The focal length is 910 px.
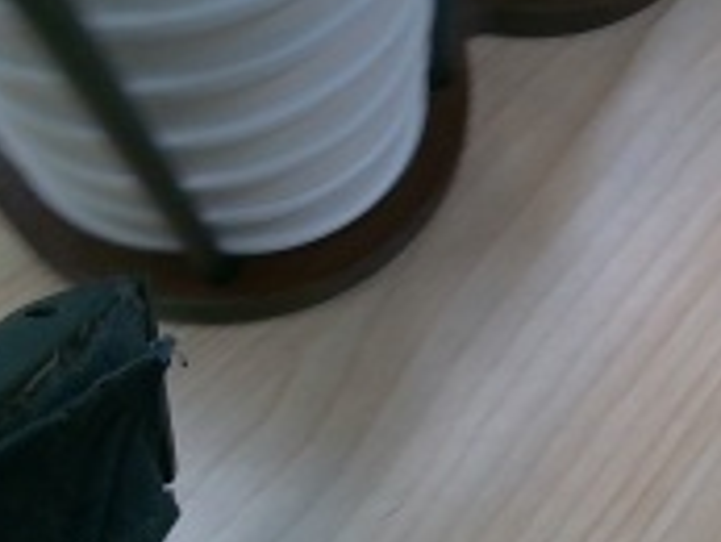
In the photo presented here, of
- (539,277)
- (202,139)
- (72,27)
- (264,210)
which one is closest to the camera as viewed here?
(72,27)

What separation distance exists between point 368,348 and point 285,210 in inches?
1.42

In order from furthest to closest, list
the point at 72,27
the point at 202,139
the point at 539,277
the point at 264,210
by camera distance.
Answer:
the point at 539,277
the point at 264,210
the point at 202,139
the point at 72,27

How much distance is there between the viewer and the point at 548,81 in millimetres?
217

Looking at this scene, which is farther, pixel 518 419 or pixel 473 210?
pixel 473 210

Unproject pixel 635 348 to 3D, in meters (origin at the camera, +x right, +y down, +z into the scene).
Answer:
(0.059, 0.017, 0.186)

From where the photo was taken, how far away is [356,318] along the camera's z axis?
19.3 cm

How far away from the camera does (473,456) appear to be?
0.586 feet

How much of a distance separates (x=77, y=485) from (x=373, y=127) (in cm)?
10.3

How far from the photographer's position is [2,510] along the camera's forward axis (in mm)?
71

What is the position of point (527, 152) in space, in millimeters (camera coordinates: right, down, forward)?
(39, -28, 208)

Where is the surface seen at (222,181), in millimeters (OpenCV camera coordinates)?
(-22, -15, 157)

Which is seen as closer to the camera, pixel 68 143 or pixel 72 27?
pixel 72 27

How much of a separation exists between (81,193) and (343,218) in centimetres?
4.7

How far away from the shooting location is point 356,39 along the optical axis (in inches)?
5.73

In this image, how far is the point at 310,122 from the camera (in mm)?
153

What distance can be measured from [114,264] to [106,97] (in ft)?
0.243

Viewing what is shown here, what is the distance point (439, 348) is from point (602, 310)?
0.036m

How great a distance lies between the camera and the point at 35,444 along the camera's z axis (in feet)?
0.241

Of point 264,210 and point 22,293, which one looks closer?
point 264,210

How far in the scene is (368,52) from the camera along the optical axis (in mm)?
151

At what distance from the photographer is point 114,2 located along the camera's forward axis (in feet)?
0.384

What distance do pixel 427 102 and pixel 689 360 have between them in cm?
8.0
